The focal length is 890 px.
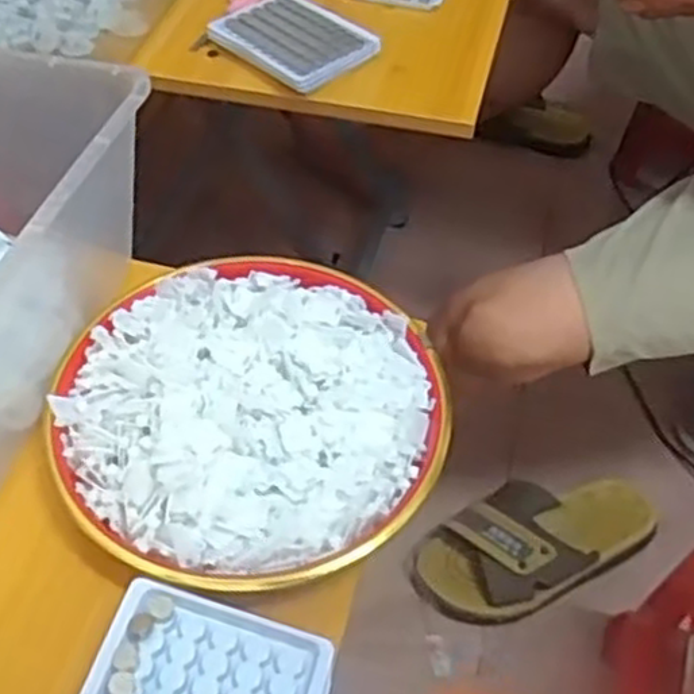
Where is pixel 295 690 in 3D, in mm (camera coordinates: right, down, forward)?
(-24, 145, 400)

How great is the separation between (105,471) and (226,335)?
0.345ft

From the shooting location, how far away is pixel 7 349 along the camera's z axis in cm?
51.4

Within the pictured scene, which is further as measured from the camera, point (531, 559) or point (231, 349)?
point (531, 559)

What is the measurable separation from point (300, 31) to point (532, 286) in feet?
0.972

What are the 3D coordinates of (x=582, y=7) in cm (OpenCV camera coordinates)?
(29.3, -42.9, 112.3)

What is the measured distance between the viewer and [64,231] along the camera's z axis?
57.9cm

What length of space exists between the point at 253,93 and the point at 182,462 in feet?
1.280

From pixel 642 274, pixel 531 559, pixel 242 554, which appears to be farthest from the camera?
pixel 531 559

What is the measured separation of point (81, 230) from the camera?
590 mm

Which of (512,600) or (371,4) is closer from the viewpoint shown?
(371,4)

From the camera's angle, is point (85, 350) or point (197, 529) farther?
point (85, 350)

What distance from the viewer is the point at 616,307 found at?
0.767 meters

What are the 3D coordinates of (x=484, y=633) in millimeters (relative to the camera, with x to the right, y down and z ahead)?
(130, 280, 950)

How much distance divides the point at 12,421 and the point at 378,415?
20.7cm

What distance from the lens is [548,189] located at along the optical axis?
140.0cm

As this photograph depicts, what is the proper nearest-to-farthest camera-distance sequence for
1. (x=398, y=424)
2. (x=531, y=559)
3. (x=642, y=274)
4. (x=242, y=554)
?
(x=242, y=554) → (x=398, y=424) → (x=642, y=274) → (x=531, y=559)

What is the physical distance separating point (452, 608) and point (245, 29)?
1.992ft

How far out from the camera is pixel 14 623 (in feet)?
1.545

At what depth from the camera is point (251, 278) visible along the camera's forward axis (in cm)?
55.1

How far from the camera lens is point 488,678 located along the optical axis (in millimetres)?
921

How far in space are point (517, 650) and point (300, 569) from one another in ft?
1.867

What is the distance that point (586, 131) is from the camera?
4.605ft
